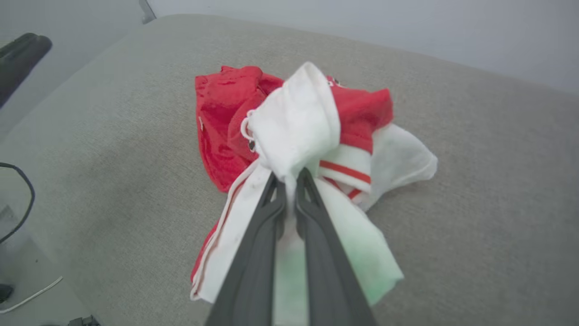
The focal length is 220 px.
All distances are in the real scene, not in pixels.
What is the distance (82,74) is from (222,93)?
0.382m

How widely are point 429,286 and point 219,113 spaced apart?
26.2 centimetres

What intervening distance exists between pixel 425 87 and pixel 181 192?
330 mm

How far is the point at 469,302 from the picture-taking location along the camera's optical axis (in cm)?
16.3

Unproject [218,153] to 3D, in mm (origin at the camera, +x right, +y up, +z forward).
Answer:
(-79, 8, 252)

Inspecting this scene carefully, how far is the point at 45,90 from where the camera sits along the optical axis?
2.211 ft

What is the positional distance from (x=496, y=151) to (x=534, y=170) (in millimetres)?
38

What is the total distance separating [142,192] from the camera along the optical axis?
0.257 m

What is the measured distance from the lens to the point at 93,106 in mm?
352

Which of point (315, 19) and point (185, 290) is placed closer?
point (185, 290)

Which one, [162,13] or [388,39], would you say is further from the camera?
[162,13]

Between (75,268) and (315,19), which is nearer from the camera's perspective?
(75,268)

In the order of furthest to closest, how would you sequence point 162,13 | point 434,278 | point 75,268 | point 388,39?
point 162,13, point 388,39, point 75,268, point 434,278

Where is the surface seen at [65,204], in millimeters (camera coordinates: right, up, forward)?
(-288, -58, 274)

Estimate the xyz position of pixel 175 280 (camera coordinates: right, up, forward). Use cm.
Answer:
(-10.8, -11.6, 20.9)

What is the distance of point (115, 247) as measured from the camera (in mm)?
236

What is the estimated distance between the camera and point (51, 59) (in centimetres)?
66.1

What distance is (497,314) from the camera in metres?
0.156

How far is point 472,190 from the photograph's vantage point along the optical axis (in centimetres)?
20.4

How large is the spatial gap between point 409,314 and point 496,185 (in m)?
0.149

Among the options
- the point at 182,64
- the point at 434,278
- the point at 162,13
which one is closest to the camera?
the point at 434,278

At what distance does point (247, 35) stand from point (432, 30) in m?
0.367

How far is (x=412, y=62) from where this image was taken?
323mm
